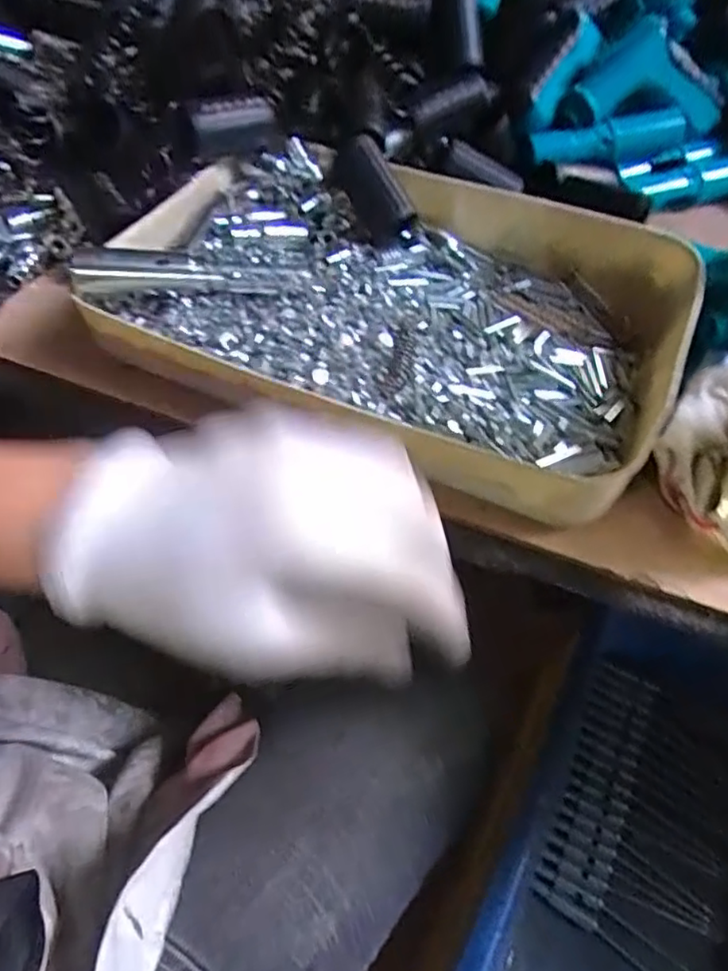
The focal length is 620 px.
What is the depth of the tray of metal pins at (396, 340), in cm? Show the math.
Edge pixels: (90, 253), (646, 461)
True size ≈ 35.8 cm
Apparent size = √((646 − 90)² + (461 − 253)²) = 594 px
Depth = focal length × true size ÷ apparent size = 620 × 35.8 ÷ 594 = 37.4 cm
